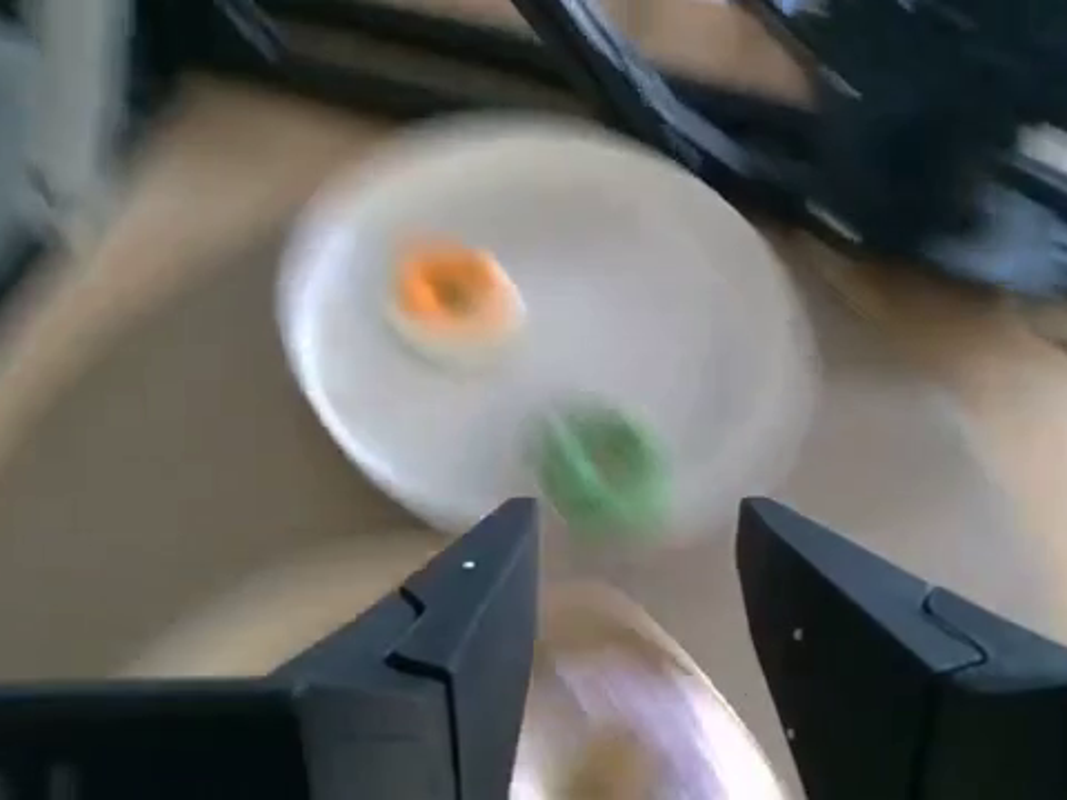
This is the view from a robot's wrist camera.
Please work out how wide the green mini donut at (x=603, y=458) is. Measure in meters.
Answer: 0.045 m
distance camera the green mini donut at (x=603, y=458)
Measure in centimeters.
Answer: 25.0 cm
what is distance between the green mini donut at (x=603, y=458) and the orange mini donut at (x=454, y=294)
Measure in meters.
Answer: 0.089 m
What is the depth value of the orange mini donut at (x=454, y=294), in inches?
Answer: 11.0 in
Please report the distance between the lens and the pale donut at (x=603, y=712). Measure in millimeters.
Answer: 186 mm
